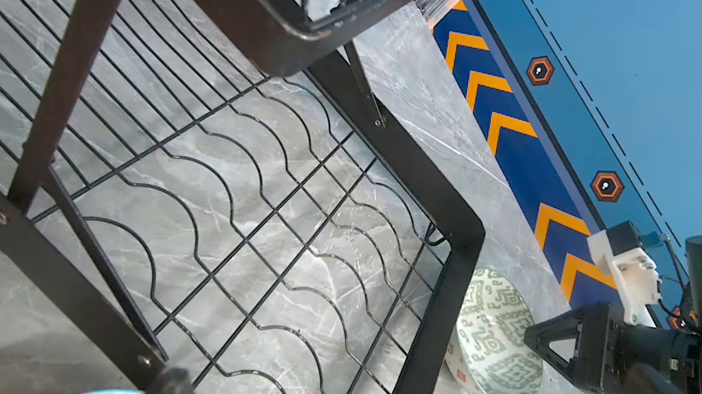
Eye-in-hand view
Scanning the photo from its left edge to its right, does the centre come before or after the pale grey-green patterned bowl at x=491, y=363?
before
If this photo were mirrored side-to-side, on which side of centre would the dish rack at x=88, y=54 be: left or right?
right
